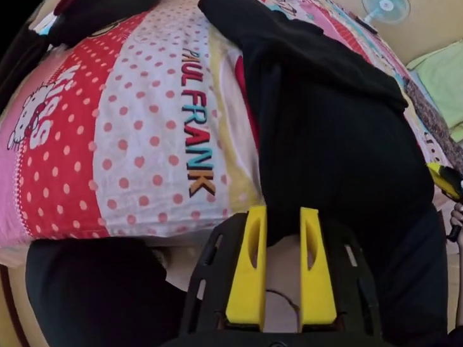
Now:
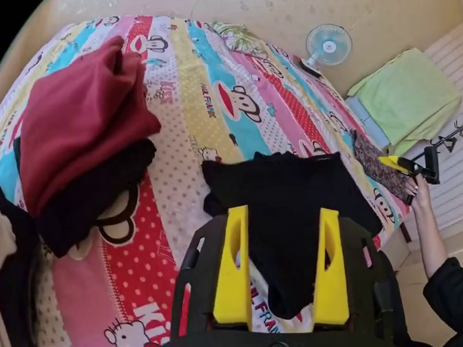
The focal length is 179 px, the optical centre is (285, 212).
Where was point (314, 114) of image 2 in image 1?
[363, 44]
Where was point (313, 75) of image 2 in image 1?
[369, 31]
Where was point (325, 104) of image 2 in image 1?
[378, 49]
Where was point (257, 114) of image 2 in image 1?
[293, 11]
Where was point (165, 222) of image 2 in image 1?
[146, 20]
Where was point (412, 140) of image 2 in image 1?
out of view
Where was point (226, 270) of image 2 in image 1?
moved
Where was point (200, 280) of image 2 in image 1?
on the gripper
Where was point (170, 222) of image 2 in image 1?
[151, 20]
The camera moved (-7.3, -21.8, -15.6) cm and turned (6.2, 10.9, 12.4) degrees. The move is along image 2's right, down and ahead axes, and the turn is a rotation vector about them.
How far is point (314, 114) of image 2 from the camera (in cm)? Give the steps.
In image 1: (363, 44)
Lens distortion: too large to triangulate
Estimated depth ≈ 76.5 cm
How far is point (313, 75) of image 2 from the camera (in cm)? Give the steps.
In image 1: (369, 31)
Lens distortion: too large to triangulate
Estimated depth ≈ 113.5 cm
